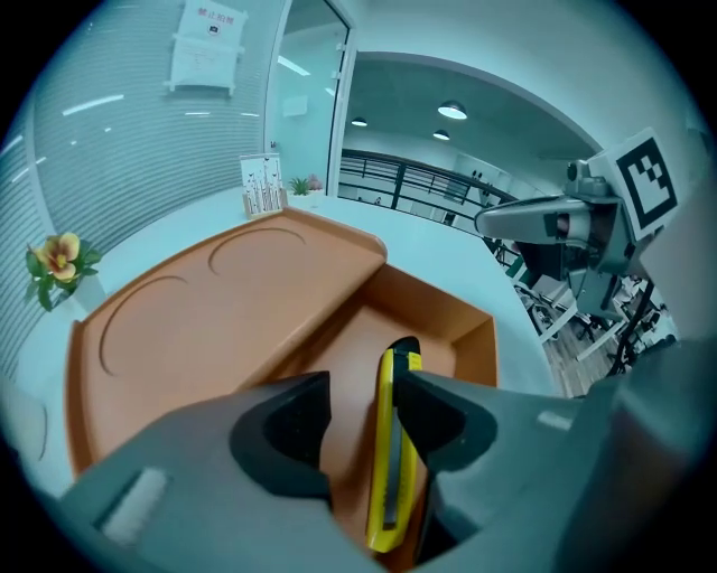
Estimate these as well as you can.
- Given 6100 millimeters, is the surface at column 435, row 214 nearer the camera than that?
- yes
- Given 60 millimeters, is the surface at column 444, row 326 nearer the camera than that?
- no
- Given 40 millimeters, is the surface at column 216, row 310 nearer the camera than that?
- no
